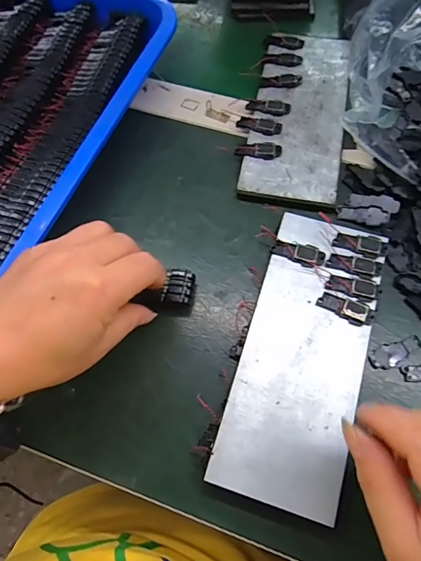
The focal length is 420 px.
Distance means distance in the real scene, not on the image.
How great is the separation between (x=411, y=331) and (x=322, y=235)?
93mm

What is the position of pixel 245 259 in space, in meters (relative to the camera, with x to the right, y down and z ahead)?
(0.027, -0.016, 0.328)

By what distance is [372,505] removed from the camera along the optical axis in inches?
7.76

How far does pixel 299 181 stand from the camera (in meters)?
0.348

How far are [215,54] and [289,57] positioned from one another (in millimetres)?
74

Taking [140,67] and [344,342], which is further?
[140,67]

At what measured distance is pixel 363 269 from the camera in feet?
0.986

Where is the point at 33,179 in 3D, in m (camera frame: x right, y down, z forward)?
(-0.137, -0.079, 0.327)

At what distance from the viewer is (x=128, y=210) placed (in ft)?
1.156

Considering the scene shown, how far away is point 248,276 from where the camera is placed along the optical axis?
0.323m

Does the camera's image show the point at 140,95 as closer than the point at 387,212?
No

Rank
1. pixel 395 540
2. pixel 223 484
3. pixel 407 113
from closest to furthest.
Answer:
pixel 395 540 < pixel 223 484 < pixel 407 113

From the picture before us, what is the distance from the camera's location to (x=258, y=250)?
33.0cm

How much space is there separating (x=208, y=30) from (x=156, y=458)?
1.360 ft

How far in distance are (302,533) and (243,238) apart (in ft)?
0.670

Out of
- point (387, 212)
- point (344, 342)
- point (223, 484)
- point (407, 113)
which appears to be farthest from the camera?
point (407, 113)

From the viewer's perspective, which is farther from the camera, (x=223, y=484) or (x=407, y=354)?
(x=407, y=354)

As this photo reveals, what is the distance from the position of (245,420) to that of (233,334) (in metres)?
0.063

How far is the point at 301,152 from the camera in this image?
1.179 feet

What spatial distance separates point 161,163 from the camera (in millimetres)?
368

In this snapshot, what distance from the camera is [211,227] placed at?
342 millimetres

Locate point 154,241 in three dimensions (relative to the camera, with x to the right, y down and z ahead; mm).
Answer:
(-45, -31, 338)

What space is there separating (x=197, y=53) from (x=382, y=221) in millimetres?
255
